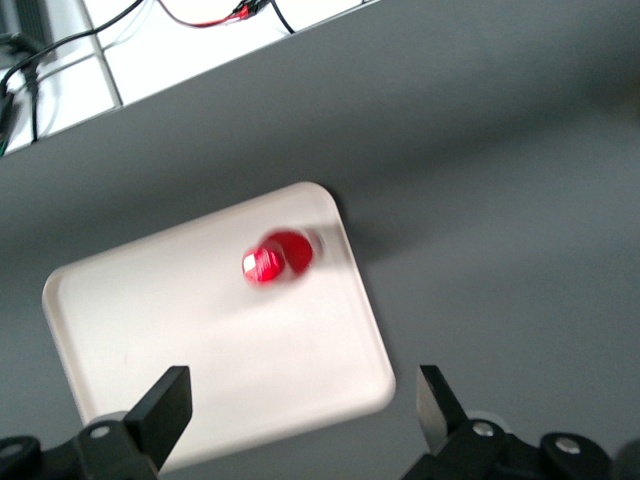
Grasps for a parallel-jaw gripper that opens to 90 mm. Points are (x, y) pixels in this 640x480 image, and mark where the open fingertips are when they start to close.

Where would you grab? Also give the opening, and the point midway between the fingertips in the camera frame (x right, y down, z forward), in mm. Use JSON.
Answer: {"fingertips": [[240, 229], [307, 294]], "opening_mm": 83, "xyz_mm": [-44, 19, 341]}

